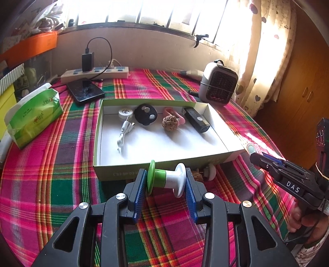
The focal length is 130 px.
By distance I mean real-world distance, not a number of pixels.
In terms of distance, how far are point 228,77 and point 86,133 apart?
393mm

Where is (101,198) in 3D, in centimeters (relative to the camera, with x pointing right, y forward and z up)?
(-7.7, 13.0, -7.3)

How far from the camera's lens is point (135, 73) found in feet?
1.46

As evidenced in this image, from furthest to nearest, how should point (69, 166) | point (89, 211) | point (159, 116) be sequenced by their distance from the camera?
point (159, 116), point (69, 166), point (89, 211)

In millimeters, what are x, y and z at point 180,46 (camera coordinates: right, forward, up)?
(81, 494, 462)

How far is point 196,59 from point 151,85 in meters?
0.38

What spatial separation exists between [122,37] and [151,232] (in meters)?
0.64

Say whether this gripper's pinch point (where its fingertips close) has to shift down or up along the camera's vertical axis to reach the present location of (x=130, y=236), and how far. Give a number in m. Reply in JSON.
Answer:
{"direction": "down", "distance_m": 0.073}

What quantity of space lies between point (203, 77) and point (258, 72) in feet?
2.19

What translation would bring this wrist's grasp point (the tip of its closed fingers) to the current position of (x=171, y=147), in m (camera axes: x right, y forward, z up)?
(0.012, 0.083, 0.022)

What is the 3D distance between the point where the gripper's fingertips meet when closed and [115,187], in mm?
69

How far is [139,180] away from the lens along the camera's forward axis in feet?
0.32

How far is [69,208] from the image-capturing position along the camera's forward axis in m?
0.11

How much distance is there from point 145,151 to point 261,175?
25.0 centimetres

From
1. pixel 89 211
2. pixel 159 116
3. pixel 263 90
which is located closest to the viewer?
pixel 89 211

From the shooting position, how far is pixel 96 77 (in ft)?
1.12

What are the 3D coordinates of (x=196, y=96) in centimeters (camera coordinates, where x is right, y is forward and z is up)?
(10.4, 39.5, 14.3)

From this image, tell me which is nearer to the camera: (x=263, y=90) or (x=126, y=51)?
(x=126, y=51)

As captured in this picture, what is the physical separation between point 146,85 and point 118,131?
0.768 feet

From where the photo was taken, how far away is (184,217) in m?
0.14

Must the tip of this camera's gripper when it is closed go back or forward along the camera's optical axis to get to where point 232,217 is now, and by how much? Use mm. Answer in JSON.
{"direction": "back", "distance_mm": 68}

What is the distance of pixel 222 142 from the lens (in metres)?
0.25

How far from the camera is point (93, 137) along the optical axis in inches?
7.46

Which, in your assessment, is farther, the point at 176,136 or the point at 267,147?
the point at 267,147

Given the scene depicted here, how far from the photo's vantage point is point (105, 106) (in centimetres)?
22.0

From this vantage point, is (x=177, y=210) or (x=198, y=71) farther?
(x=198, y=71)

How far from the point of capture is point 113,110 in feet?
0.76
